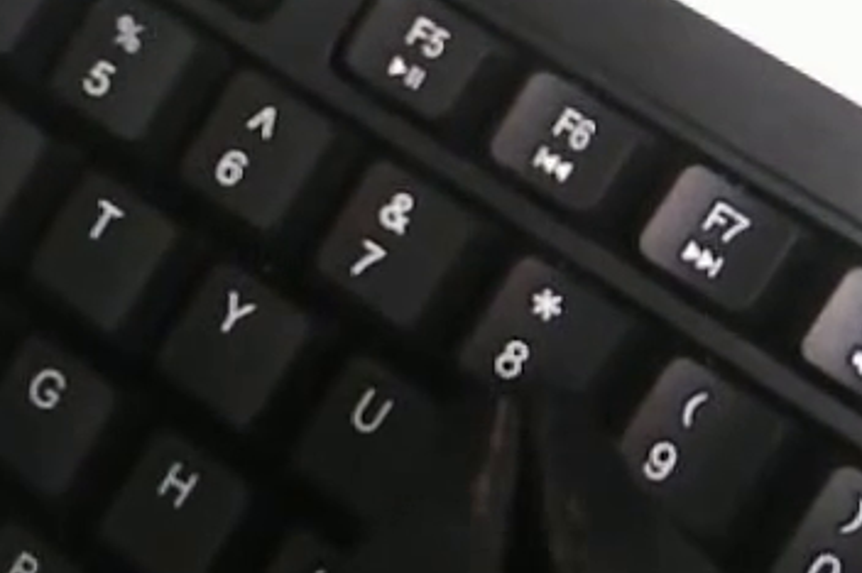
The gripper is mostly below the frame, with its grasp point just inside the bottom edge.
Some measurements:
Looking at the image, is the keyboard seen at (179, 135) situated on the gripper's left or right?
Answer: left
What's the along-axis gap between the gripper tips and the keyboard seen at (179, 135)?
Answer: 3.1 centimeters
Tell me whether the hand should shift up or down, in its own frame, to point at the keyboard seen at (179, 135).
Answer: up
